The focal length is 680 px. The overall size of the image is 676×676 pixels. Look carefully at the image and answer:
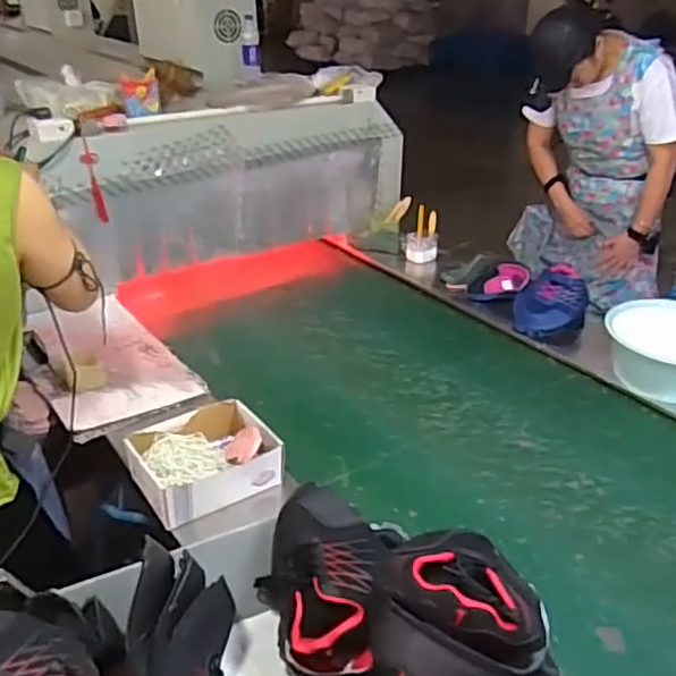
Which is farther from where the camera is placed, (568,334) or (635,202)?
(635,202)

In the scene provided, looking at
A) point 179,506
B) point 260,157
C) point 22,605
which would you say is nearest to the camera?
point 22,605

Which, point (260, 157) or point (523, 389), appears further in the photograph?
point (260, 157)

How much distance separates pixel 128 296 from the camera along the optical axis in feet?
7.874

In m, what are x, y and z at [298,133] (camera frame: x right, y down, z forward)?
(-0.123, -0.646, 2.137)

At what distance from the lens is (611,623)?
103.4 cm

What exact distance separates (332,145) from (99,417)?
1.225 metres

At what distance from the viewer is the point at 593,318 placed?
2095 millimetres

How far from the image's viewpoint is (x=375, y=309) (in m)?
2.038

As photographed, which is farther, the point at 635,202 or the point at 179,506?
the point at 635,202

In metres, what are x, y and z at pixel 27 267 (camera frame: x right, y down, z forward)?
(-0.495, -0.113, 1.080)

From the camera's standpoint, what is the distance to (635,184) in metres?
2.175

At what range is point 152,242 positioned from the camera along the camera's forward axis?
6.444ft

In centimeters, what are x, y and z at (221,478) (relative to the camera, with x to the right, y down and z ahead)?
(-20.3, 24.4, 118.1)

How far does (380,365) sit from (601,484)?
590 millimetres

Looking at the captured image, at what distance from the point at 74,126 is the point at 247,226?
0.595m

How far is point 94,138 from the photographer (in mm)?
1773

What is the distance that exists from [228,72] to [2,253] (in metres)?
1.979

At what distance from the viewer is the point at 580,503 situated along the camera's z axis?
126.2 cm

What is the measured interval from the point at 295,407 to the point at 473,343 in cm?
58.7

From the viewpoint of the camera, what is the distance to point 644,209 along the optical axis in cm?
218.5

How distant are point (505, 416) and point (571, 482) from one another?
0.249m

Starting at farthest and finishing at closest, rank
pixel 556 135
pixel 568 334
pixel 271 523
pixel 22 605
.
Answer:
pixel 556 135 > pixel 568 334 > pixel 271 523 > pixel 22 605
